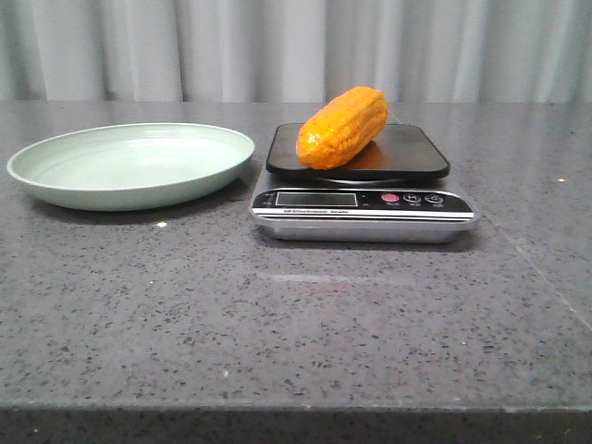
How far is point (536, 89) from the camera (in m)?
0.760
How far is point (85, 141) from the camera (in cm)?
45.5
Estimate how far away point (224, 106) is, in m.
0.770
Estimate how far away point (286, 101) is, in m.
0.781
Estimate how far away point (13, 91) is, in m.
0.783
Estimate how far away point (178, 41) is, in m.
0.782
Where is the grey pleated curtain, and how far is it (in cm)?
(53, 52), 73.4 cm
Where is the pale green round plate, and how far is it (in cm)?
(76, 169), 42.5 cm
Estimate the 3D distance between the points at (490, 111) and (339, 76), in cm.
28.5
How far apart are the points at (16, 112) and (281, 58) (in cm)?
46.9
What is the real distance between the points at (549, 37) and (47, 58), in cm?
81.0
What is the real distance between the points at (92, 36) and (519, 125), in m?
0.753
